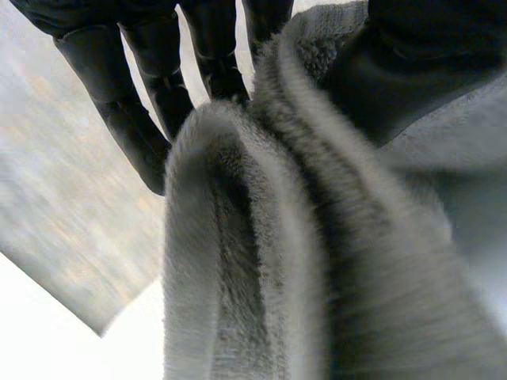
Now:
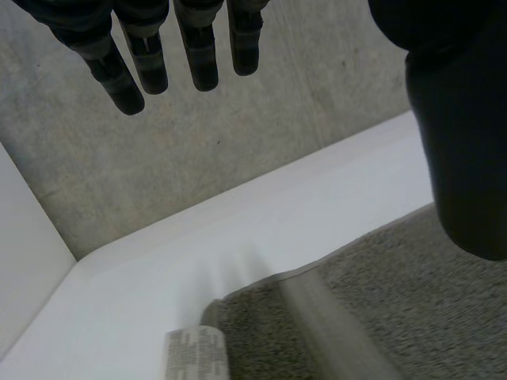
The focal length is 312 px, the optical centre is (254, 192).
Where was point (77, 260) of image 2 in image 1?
[101, 335]
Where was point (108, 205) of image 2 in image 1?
[114, 276]
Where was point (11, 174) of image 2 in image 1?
[18, 278]
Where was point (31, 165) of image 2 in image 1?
[34, 263]
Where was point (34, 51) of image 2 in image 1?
[7, 162]
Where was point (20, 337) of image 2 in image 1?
out of view
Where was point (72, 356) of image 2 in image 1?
out of view
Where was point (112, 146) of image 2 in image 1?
[101, 223]
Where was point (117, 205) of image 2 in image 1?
[122, 273]
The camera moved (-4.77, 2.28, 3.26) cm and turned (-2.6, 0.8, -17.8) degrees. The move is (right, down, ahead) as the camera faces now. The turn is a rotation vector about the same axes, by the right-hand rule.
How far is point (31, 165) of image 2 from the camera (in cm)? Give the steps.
Same point in image 1: (34, 263)
Lens distortion: small
With the camera's turn undone = (34, 263) rotated by (2.6, -0.8, 17.8) degrees = (19, 178)
Parallax in y = 178 - 165 = 13 px
Pixels from centre = 178 - 192 = -14 px
Depth = (focal length * move down - pixels from centre * move ahead) / parallax = (312 * 2.28 - (-14) * 3.26) / 13 = (711.36 - (-45.64)) / 13 = 757 / 13 = 58.2 cm
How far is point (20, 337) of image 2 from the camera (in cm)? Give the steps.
Same point in image 1: out of view, so can't triangulate
Depth by eye ≈ 39.6 cm
